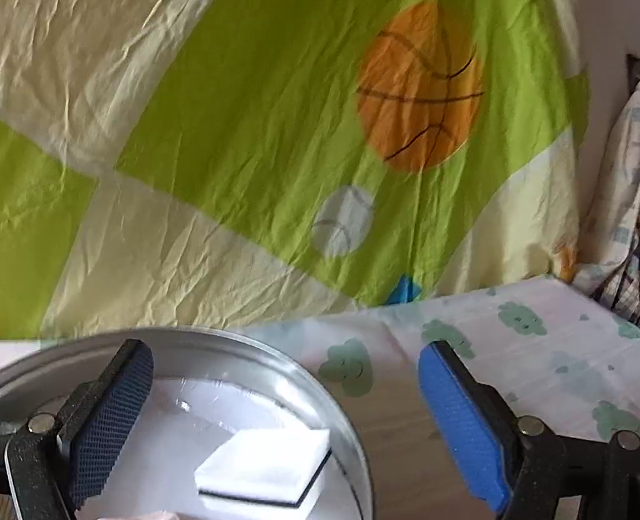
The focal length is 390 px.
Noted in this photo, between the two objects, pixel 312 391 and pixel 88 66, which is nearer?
pixel 312 391

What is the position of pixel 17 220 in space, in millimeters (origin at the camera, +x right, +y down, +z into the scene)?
(-277, -33, 273)

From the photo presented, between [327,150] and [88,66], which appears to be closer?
[88,66]

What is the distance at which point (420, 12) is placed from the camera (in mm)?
293

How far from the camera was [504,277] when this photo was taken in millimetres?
430

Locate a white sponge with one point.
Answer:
(264, 465)

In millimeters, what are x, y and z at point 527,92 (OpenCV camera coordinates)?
(216, -166, 325)

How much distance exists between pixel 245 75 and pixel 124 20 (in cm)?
11.5

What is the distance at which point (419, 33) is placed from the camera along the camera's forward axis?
301mm

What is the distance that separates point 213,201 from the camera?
1.105 ft

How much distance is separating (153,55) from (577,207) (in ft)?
1.47

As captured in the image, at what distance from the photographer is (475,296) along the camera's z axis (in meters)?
0.41

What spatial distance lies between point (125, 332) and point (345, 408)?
0.567 ft

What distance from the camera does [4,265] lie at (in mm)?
288

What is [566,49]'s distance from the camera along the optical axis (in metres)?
0.31

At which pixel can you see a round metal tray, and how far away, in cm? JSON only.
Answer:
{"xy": [353, 445], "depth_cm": 15.9}

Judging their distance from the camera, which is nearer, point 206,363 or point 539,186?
point 206,363

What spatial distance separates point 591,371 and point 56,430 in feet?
1.17

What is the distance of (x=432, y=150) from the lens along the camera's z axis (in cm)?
35.0
